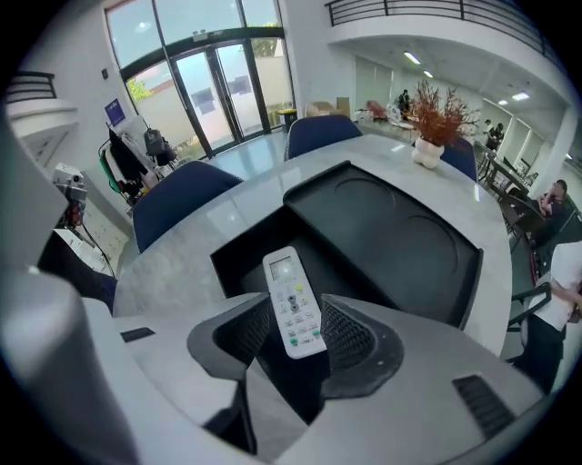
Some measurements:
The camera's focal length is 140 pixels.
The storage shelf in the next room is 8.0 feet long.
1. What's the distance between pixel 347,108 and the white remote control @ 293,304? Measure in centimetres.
514.6 cm
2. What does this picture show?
A gripper is held over a white remote control in an open black box on a pale table, with blue chairs, glass doors and a few people in the room beyond.
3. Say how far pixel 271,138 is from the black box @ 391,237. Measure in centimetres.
380.0 cm
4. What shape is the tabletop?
The tabletop is rounded, with a curved edge.
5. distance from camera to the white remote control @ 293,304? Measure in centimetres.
13.9 cm
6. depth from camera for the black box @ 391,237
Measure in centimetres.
12.7 cm
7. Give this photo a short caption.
Gripper reaching for a remote control
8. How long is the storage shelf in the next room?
8.0 feet
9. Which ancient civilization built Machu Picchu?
Machu Picchu was built by the Inca.
